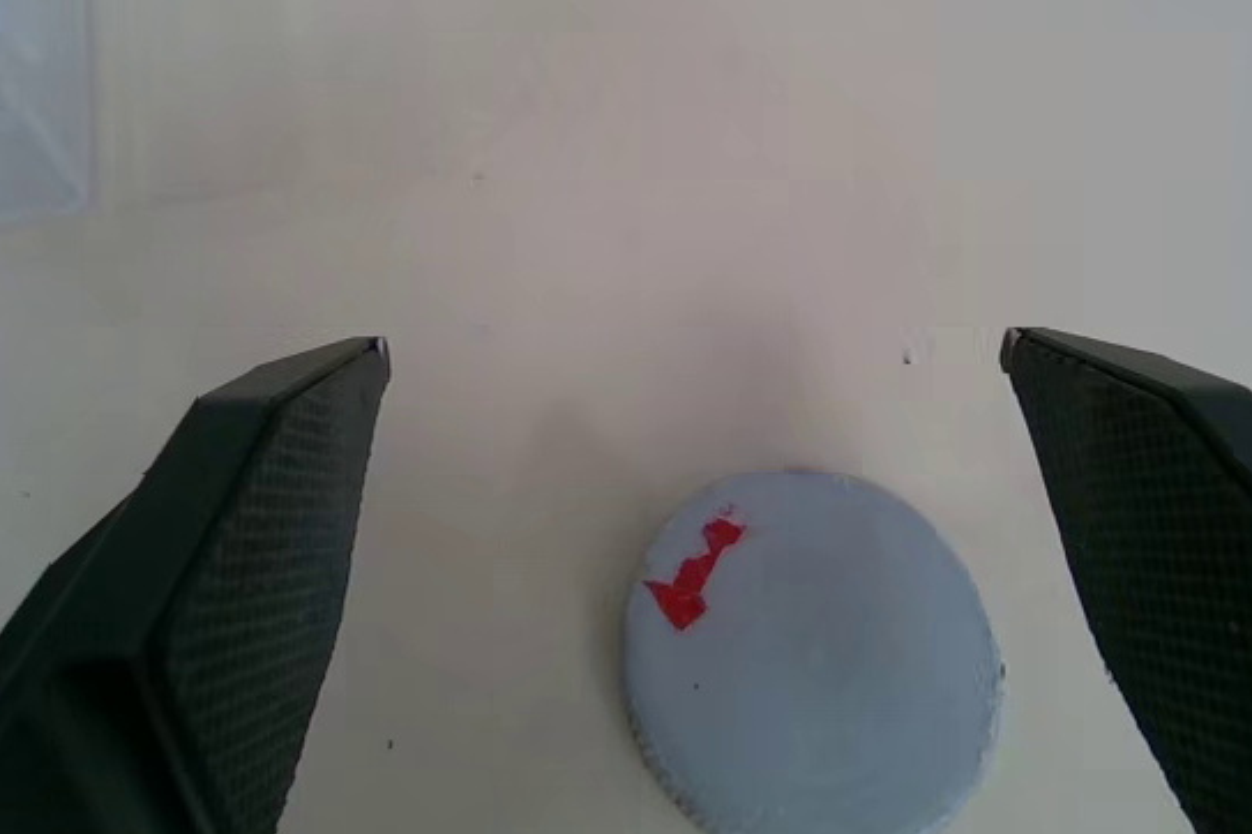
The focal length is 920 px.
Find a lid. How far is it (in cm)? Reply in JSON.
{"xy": [812, 678], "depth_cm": 10.9}
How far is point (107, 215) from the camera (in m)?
0.157
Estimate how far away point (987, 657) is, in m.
0.110
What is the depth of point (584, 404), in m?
0.137
